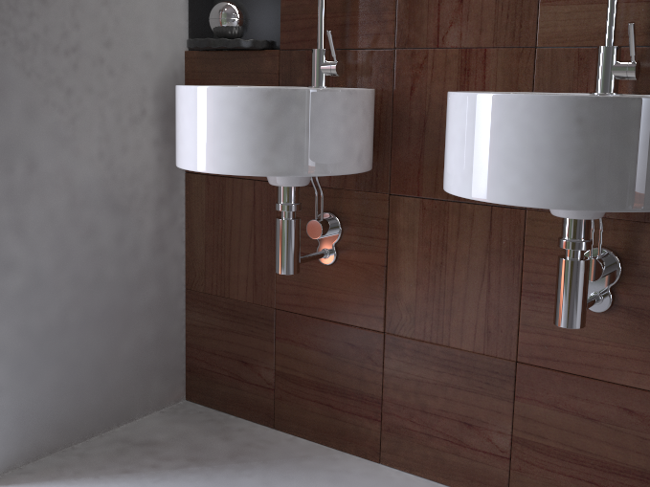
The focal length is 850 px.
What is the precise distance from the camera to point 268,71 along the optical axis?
6.66ft

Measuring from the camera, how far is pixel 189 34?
218 centimetres

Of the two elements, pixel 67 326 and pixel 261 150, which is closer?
pixel 261 150

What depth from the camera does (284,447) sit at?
2081 millimetres

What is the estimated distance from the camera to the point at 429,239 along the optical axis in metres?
1.84

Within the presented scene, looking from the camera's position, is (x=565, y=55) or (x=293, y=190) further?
(x=293, y=190)

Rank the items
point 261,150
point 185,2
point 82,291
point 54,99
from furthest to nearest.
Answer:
point 185,2
point 82,291
point 54,99
point 261,150

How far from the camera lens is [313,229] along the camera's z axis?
195 cm

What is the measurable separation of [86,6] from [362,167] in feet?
2.50

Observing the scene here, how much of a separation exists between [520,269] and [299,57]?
0.71 metres

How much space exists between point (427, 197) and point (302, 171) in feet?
1.15

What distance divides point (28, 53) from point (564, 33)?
111cm

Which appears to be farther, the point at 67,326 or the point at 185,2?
the point at 185,2

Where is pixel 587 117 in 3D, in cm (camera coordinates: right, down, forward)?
(37, -18, 122)

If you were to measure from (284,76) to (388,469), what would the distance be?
95cm

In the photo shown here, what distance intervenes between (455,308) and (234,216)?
2.11 feet

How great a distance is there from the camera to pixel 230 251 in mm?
2183

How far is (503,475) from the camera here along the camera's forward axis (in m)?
1.82

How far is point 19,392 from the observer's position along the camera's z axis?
6.24ft

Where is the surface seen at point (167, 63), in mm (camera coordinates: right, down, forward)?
(-402, -458, 2136)

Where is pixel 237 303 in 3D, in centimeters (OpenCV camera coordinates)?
(-23, 16, 219)

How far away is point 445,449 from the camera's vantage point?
1895mm

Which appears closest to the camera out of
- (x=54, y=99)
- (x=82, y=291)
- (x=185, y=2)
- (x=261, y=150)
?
(x=261, y=150)
